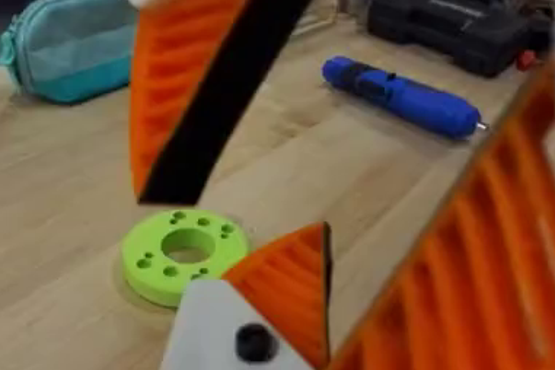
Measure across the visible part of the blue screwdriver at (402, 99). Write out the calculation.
Actual size ≈ 4.5 cm
Edge pixels: (397, 116), (410, 80)
Size in pixels = √((410 − 397)² + (116 − 80)²) = 38 px
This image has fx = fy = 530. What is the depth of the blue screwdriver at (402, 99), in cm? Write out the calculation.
Depth = focal length × actual size / size in pixels = 530 × 4.5 / 38 = 62.8 cm
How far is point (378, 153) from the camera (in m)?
0.575
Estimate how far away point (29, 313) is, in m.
0.339
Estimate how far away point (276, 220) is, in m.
0.455
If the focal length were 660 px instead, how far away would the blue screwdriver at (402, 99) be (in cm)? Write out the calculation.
Depth = focal length × actual size / size in pixels = 660 × 4.5 / 38 = 78.2 cm
